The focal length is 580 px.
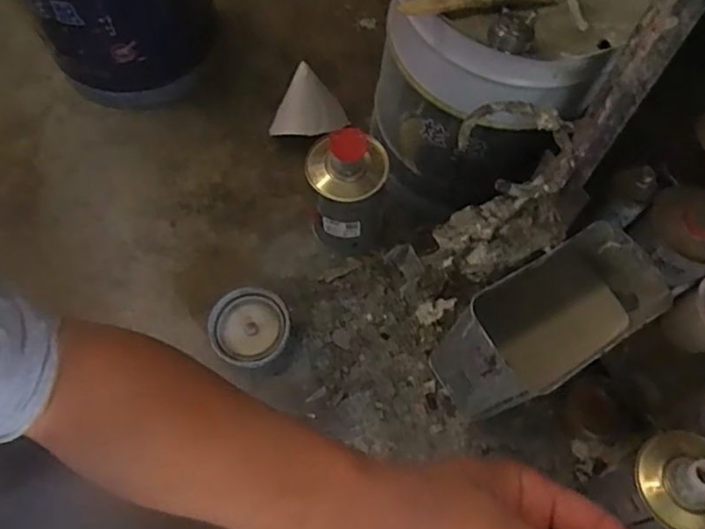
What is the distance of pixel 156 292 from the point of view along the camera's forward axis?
775 mm

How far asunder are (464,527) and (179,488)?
0.151 meters

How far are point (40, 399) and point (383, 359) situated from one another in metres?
0.484

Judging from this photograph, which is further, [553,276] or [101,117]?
[101,117]

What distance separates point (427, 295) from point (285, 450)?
528 mm

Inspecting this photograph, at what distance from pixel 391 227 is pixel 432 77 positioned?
0.253 metres

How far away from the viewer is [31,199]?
832mm

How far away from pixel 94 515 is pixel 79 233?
57.0cm

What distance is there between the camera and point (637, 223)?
644 mm

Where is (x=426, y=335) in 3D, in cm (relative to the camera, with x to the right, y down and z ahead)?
(9.8, 9.3, 76.2)

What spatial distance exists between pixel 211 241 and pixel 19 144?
328 mm

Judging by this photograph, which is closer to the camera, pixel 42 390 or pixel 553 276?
pixel 42 390

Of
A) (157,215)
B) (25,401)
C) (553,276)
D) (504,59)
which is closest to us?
(25,401)

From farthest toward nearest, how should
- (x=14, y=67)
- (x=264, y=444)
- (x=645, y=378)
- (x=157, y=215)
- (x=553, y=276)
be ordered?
(x=14, y=67)
(x=157, y=215)
(x=645, y=378)
(x=553, y=276)
(x=264, y=444)

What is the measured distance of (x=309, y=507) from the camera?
0.266 meters

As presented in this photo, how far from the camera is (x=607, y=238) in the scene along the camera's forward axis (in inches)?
22.11

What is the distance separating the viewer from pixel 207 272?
0.792 meters

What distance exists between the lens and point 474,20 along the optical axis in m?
0.538

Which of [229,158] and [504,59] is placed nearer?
[504,59]

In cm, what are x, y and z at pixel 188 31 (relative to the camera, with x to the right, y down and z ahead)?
(-23.8, -34.2, 83.6)

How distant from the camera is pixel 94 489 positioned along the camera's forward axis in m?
0.330

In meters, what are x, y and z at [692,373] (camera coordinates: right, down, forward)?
(0.416, 0.132, 0.701)

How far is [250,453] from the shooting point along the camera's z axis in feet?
0.920
